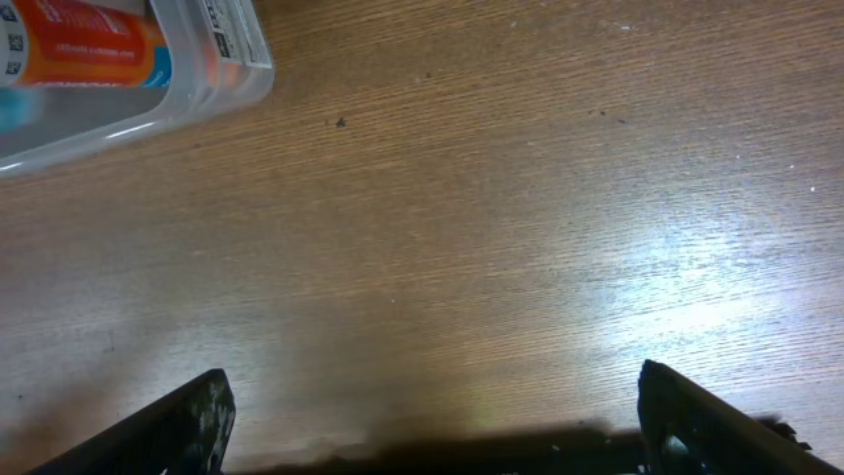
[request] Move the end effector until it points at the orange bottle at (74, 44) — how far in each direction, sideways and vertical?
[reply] Left: 10.5 centimeters; up: 7.1 centimeters
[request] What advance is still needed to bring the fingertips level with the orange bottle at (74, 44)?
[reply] Approximately 7.0 centimeters
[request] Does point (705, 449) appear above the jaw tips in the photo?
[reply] No
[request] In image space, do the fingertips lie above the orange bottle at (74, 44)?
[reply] No
